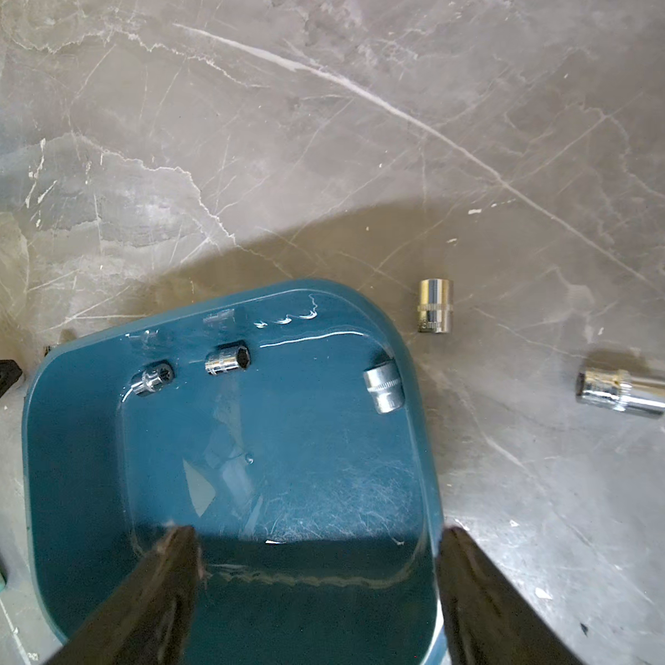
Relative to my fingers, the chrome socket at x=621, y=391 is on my right.
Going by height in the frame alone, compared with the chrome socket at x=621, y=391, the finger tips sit lower.
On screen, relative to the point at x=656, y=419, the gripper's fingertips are lower.
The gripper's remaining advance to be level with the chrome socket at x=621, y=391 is 7 cm.
